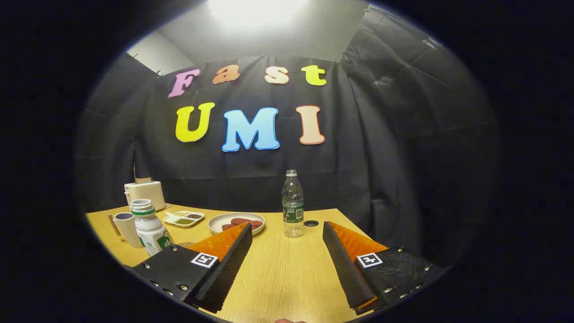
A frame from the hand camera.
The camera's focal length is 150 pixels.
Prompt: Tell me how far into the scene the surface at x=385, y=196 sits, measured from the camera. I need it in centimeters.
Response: It's roughly 67.0 centimeters from the lens.

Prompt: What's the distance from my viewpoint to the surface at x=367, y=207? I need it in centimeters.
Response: I'd say 75.2 centimeters.

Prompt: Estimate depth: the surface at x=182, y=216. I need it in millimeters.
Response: 471 millimeters, roughly.

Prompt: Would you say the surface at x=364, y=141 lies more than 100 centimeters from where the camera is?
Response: No.

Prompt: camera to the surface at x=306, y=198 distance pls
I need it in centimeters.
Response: 82.7 centimeters, roughly.

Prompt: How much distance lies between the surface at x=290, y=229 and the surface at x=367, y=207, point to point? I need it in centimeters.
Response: It comes to 57.4 centimeters.

